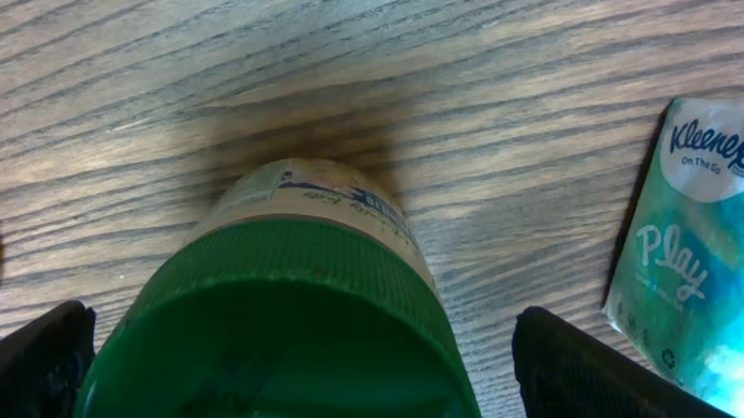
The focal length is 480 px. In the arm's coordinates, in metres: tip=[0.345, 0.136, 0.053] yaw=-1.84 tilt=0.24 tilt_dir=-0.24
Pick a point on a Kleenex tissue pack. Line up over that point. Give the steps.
Kleenex tissue pack: pixel (692, 253)
Where the gripper would land: (314, 329)
Offset right in the picture ≈ 0.096 m
Offset up in the picture ≈ 0.006 m
Picture right, in the arm's axes = (cos(yaw), sin(yaw)) = (cos(-1.84), sin(-1.84)) = (-0.266, -0.964)
Picture up, in the arm's axes = (-sin(yaw), cos(yaw)) = (0.964, -0.266)
Move = offset right × picture right + offset up × picture up = 0.096 × (-0.266, -0.964) + 0.006 × (0.964, -0.266) = (-0.020, -0.094) m
New position = tip + move = (0.345, 0.136) + (-0.020, -0.094) = (0.325, 0.042) m
Length of the move = √((-0.020)² + (-0.094)²) = 0.096 m
Already lined up (within 0.02 m)? 0.096 ≥ 0.02, so no
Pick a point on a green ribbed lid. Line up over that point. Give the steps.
Green ribbed lid: pixel (290, 319)
Where the gripper would land: (314, 329)
Offset right in the picture ≈ -0.004 m
Offset up in the picture ≈ 0.017 m
Picture right, in the arm's axes = (cos(yaw), sin(yaw)) = (cos(-1.84), sin(-1.84)) = (-0.266, -0.964)
Picture up, in the arm's axes = (-sin(yaw), cos(yaw)) = (0.964, -0.266)
Move = offset right × picture right + offset up × picture up = -0.004 × (-0.266, -0.964) + 0.017 × (0.964, -0.266) = (0.017, -0.001) m
New position = tip + move = (0.345, 0.136) + (0.017, -0.001) = (0.362, 0.135) m
Length of the move = √(0.017² + (-0.001)²) = 0.017 m
Already lined up (within 0.02 m)? 0.017 < 0.02, so yes
